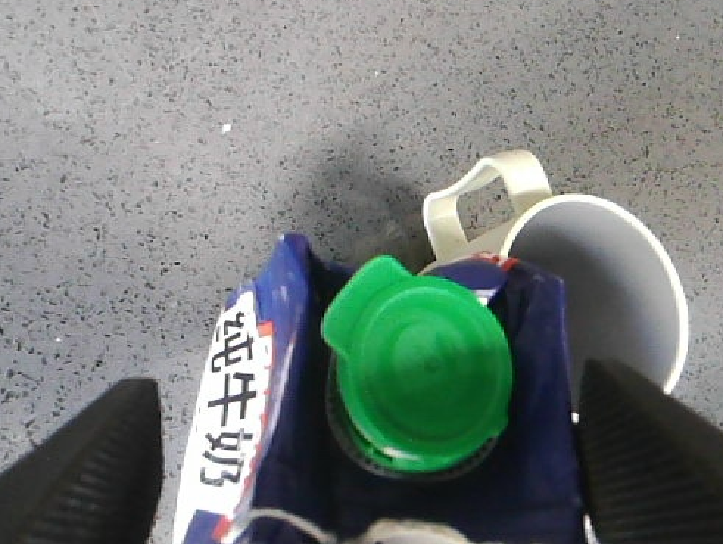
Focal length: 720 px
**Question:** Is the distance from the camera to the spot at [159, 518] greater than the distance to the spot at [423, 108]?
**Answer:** Nope

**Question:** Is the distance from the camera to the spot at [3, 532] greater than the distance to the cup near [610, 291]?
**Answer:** Nope

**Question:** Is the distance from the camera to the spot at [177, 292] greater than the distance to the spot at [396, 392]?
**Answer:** Yep

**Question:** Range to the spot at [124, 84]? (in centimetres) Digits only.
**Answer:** 32.3

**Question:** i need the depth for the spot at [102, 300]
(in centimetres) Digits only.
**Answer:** 30.5

